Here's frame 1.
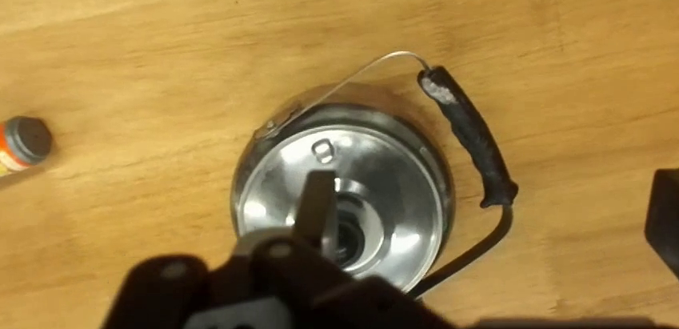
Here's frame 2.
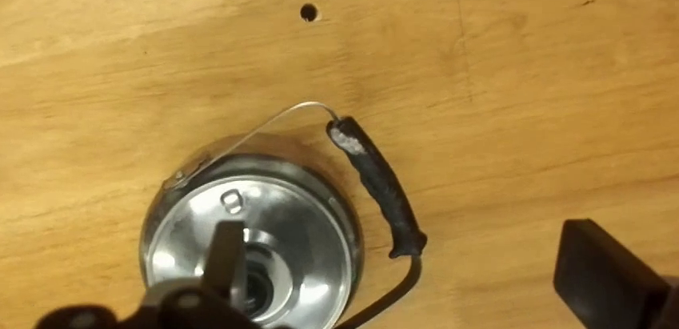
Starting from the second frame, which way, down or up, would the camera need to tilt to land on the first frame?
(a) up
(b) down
b
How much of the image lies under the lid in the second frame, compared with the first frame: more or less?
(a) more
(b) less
b
